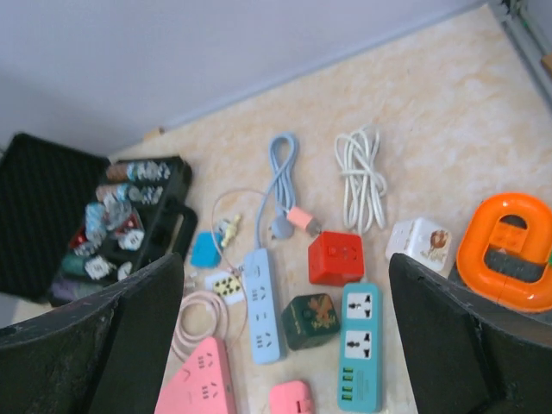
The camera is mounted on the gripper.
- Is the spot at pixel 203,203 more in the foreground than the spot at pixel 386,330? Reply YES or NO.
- NO
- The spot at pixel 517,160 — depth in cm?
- 51 cm, roughly.
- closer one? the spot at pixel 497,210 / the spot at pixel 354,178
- The spot at pixel 497,210 is closer.
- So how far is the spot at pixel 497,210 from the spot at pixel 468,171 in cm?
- The distance is about 9 cm.
